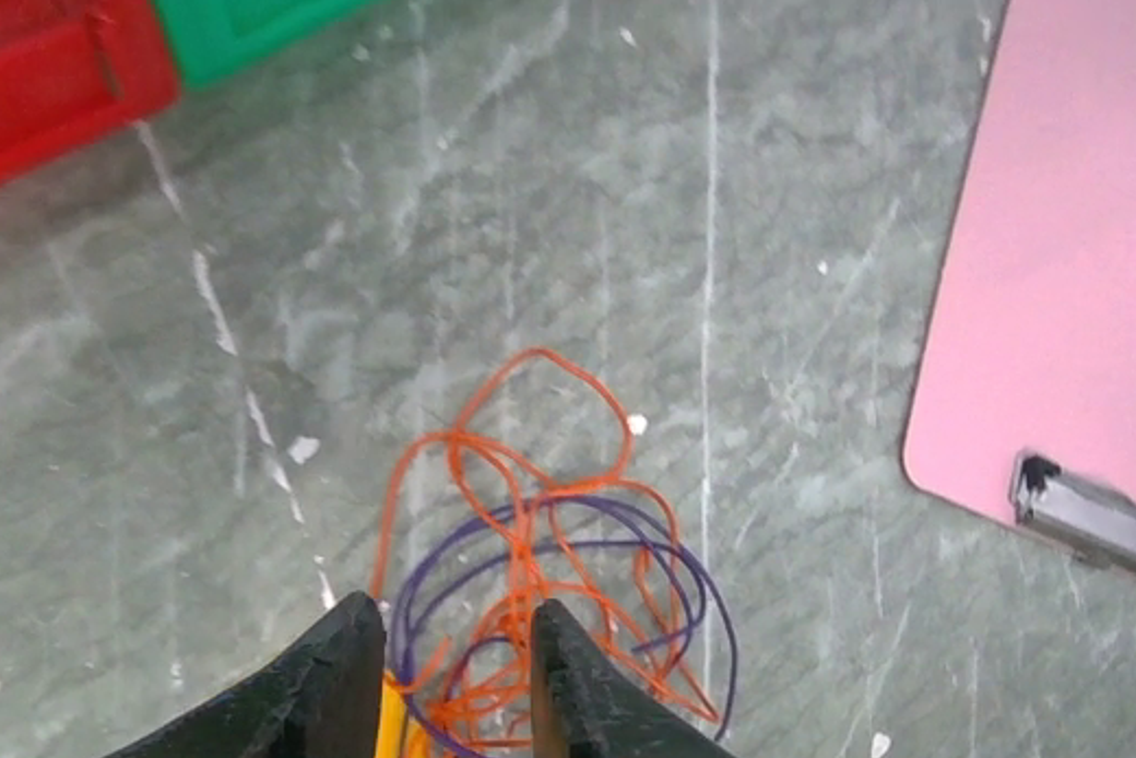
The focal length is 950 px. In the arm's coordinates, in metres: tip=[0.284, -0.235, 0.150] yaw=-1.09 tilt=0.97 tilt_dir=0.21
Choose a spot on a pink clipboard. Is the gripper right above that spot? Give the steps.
Pink clipboard: pixel (1110, 361)
Spot straight below the gripper: (302, 569)
Offset right in the image ≈ 0.338 m
Offset up in the image ≈ 0.086 m
Image right, in the arm's axes = (cos(yaw), sin(yaw)) = (cos(-1.09), sin(-1.09)) = (0.462, -0.887)
Image up, in the arm's axes = (-sin(yaw), cos(yaw)) = (0.887, 0.462)
Move = offset right · image right + offset up · image up = 0.338 · (0.462, -0.887) + 0.086 · (0.887, 0.462) = (0.232, -0.260) m
New position = tip + move = (0.284, -0.235) + (0.232, -0.260) = (0.516, -0.495) m
Distance to move = √(0.232² + (-0.260)²) = 0.348 m
Lined up (within 0.02 m)? 0.348 ≥ 0.02, so no
